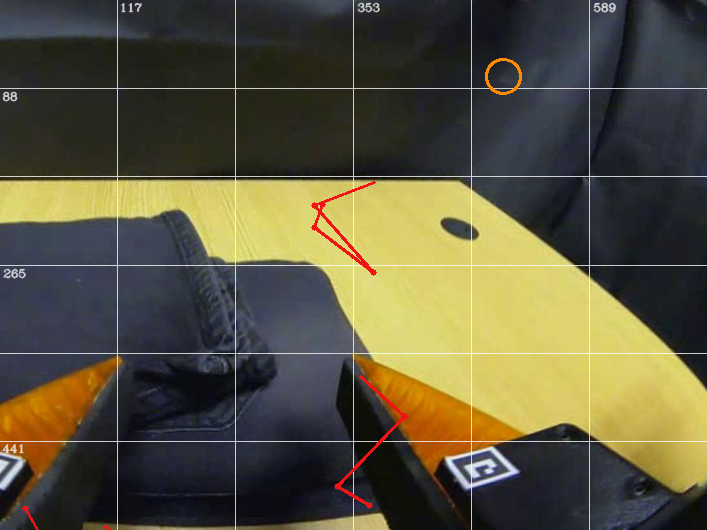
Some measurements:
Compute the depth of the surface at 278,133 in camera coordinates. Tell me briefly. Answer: Somewhere near 443 mm.
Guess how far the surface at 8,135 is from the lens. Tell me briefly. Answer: The camera is 282 mm from the surface at 8,135.
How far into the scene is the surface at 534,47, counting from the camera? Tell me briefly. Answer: Close to 557 mm.
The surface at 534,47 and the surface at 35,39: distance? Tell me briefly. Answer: roughly 704 mm
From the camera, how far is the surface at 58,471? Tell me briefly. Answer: The surface at 58,471 sits about 68 mm away.
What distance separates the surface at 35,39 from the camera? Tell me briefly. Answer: The depth is 235 mm.
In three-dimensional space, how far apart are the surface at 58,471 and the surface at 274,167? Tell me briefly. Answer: It's about 448 mm.
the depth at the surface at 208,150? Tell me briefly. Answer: Roughly 414 mm.
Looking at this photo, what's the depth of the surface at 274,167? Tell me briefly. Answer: The camera is 472 mm from the surface at 274,167.
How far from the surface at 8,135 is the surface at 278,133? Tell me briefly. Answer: roughly 301 mm
